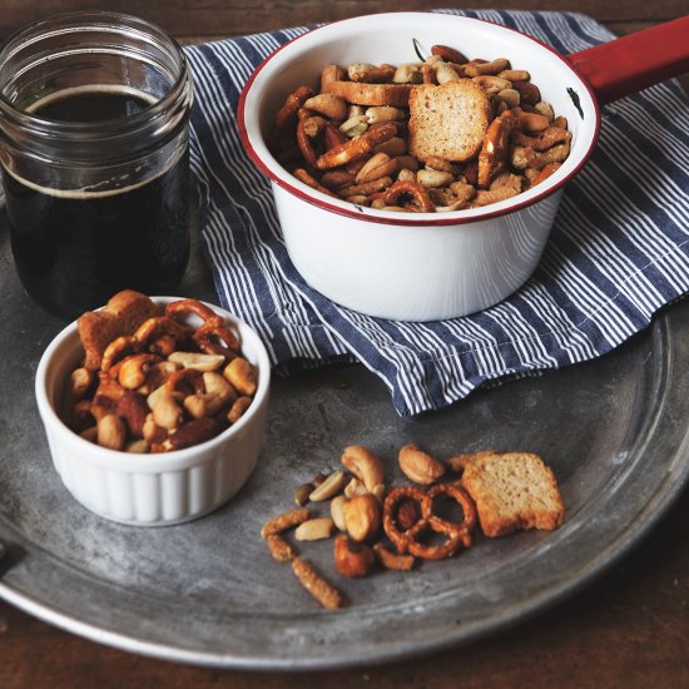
**The mini pretzel at (429, 521): more than 0.38 metres from the lens or not?**
Yes.

**Where along the depth axis is the square cracker at (512, 492), counting from the camera?**
That's 0.676 metres.

**How distant is the square cracker at (512, 492) from the white fluted ramekin at (150, 472)?**
Best guess: 0.141 metres.

**At what distance from the camera does the white fluted ramekin appear?**
About 0.646 metres.

